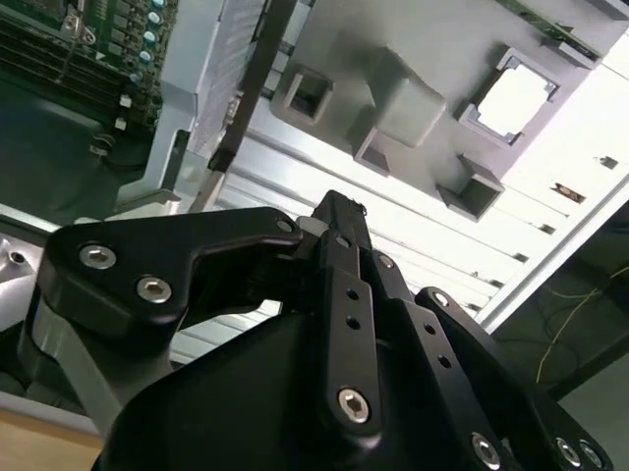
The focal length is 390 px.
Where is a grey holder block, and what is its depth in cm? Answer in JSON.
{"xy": [484, 188], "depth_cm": 34.0}
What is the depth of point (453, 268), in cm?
42.1
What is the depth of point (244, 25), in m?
0.21
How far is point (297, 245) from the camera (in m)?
0.11
